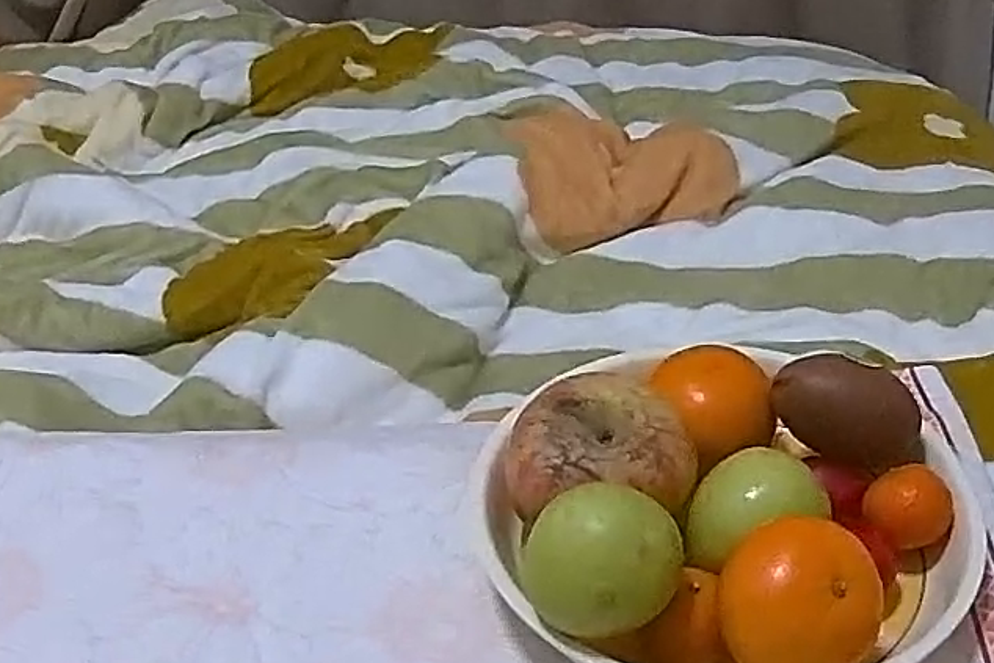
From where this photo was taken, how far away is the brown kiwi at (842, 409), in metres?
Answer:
It's 0.449 m away.
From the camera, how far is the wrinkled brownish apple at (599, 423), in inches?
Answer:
I'd say 16.8 in.
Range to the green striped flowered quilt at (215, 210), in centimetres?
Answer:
Depth: 106.0 cm.
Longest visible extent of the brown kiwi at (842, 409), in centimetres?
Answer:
Estimated 6.4 cm.
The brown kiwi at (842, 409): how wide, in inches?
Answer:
Somewhere near 1.6 in.
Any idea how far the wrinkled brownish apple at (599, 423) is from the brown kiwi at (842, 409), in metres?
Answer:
Around 0.099 m, point to point.
